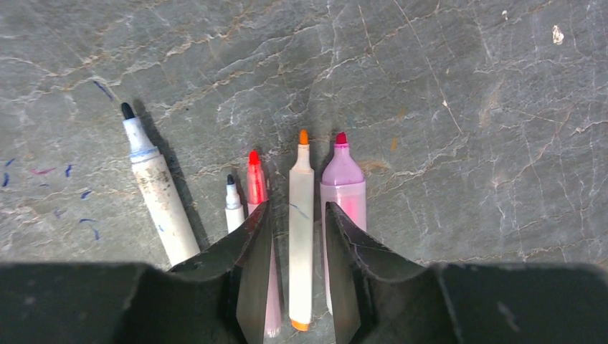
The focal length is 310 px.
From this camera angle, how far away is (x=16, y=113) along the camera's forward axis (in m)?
0.139

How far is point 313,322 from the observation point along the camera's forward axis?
0.612ft

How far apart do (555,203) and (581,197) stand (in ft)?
0.060

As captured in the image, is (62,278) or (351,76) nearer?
(62,278)

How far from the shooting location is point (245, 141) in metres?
0.156

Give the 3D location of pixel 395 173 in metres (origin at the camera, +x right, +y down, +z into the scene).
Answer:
(0.051, 0.000, 0.171)

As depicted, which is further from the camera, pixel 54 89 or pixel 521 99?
pixel 521 99

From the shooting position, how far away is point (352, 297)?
73 mm

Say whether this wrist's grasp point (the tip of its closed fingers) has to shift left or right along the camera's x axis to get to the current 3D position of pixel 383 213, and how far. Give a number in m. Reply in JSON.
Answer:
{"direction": "right", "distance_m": 0.048}

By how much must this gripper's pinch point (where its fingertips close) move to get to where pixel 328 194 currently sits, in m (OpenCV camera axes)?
(0.015, -0.006, 0.008)

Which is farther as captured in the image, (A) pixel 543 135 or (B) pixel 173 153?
(A) pixel 543 135

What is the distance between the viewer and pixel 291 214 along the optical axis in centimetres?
16.4

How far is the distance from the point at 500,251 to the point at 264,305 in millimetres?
158

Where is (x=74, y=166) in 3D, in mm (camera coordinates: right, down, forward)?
(-109, -3, 147)

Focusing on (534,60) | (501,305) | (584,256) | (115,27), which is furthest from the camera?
(584,256)

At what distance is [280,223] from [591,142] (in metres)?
0.191

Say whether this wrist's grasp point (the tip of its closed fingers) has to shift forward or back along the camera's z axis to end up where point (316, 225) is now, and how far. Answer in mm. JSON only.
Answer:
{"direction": "forward", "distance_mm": 22}

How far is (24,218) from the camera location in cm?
14.9

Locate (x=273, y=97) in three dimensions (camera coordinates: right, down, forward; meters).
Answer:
(-0.014, -0.037, 0.152)

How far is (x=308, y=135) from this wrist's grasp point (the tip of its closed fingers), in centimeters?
3.8

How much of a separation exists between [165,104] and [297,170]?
2.78 inches

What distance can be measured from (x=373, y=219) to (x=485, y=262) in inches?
3.28

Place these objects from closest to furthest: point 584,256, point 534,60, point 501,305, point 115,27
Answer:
point 501,305
point 115,27
point 534,60
point 584,256

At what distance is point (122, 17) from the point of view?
135 millimetres

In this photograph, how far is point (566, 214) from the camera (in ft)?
0.636

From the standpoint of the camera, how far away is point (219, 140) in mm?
154
